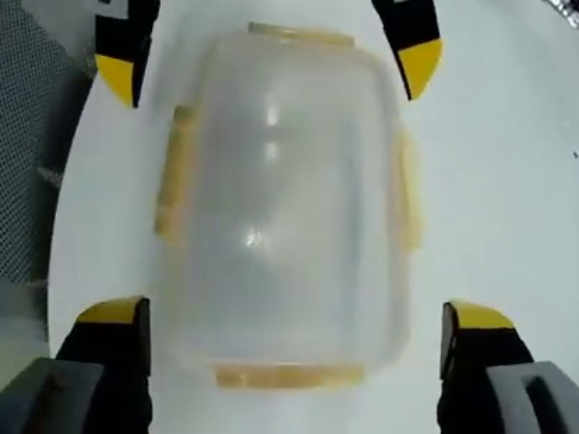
- The spot at pixel 396,387 is how far from the camera?
- I'd estimate 0.187 meters.
- Depth of the spot at pixel 168,126 from the viewer?
- Approximately 0.198 meters.
- What's the straight distance from the spot at pixel 208,123 over to the spot at pixel 328,359?
- It comes to 0.188 meters.
- So how far away from us is the spot at pixel 490,106 in this picture?
- Somewhere near 0.253 meters.
- Estimate the camera's range to the spot at pixel 67,317.
- Around 0.162 meters.
- Could you estimate how far the spot at pixel 208,123 is from the camera?
- The depth is 0.203 meters.
- I want to know how far the spot at pixel 168,126 is from the spot at pixel 67,317.
- Around 0.165 meters.
